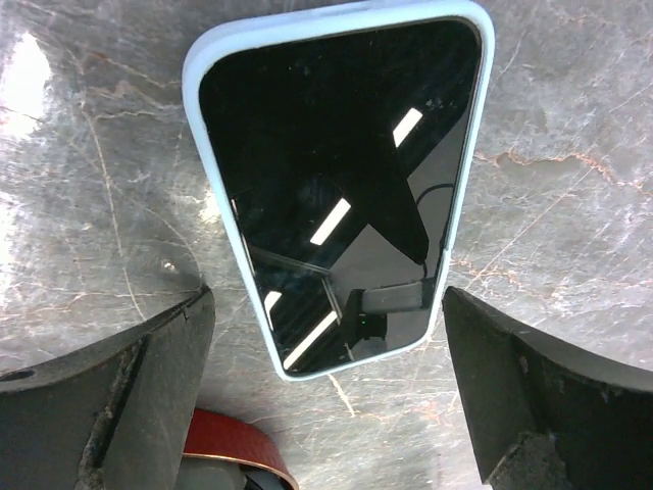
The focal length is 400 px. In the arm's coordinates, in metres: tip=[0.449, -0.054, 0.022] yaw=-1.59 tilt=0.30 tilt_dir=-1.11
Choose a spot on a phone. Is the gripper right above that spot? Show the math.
Phone: at (334, 116)
Where the gripper would land: (327, 295)
Error right in the picture ≈ 0.002 m
Error up in the picture ≈ 0.071 m
Picture right, in the arm's axes = (cos(yaw), sin(yaw)) = (cos(-1.59), sin(-1.59)) = (-0.019, -1.000)
Picture up, in the arm's axes = (-sin(yaw), cos(yaw)) = (1.000, -0.019)
Move = error right * picture right + error up * picture up = 0.002 * (-0.019, -1.000) + 0.071 * (1.000, -0.019) = (0.071, -0.003) m
Goal = tip + move = (0.449, -0.054) + (0.071, -0.003) = (0.520, -0.057) m
Length of the move = sqrt(0.071^2 + (-0.003)^2) = 0.071 m
Lined up (within 0.02 m)? 0.071 >= 0.02, so no
